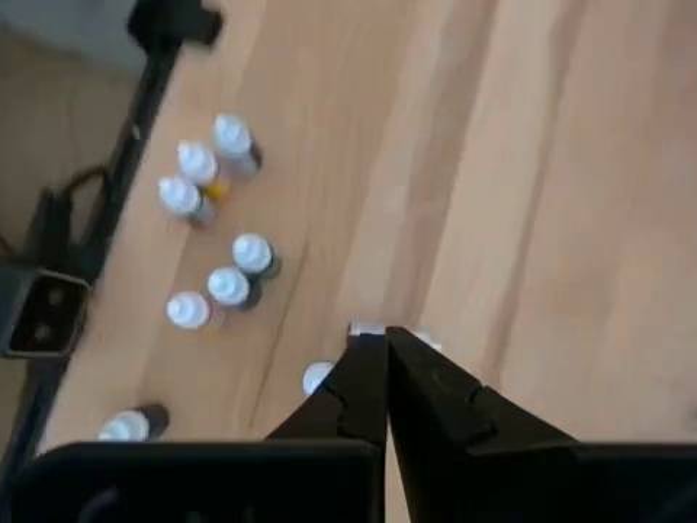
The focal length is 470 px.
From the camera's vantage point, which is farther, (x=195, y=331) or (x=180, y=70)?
(x=180, y=70)

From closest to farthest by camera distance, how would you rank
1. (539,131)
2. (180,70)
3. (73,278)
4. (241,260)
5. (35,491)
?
(35,491)
(241,260)
(73,278)
(539,131)
(180,70)

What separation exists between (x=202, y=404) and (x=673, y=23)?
1.121 feet

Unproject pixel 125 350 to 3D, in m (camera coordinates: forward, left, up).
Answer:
(0.261, 0.126, -0.050)

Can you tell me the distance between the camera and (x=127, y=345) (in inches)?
10.27

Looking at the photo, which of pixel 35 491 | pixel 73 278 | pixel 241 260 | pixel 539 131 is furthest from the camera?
pixel 539 131

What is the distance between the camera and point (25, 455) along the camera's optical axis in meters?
0.26

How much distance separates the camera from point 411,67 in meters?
0.28

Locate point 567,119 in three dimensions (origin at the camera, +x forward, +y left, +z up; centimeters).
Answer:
(26.6, -12.3, 8.0)

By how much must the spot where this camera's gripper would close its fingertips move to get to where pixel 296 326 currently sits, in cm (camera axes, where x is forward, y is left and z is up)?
(14.7, 3.7, -1.7)

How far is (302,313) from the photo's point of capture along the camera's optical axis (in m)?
0.26

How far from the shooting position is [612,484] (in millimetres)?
36

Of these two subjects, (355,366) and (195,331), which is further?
(195,331)

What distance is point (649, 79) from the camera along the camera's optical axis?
0.875 feet

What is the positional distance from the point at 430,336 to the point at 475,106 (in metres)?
0.13

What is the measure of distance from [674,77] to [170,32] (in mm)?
297

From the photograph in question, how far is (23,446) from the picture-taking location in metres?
0.26

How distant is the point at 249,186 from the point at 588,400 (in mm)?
216

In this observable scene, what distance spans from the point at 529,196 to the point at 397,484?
0.17 m

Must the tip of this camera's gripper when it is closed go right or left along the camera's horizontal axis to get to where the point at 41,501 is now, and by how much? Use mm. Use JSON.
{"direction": "left", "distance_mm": 33}

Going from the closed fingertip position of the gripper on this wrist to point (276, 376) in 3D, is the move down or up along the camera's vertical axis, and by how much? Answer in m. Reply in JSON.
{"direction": "down", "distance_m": 0.044}

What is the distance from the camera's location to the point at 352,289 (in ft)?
0.85

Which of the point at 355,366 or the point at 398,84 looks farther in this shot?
the point at 398,84

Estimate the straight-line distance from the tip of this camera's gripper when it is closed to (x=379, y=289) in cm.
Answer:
14.8

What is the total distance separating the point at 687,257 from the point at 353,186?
0.595 feet

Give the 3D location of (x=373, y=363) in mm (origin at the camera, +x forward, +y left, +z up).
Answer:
(84, -4, -18)

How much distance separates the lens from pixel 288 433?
0.197 ft
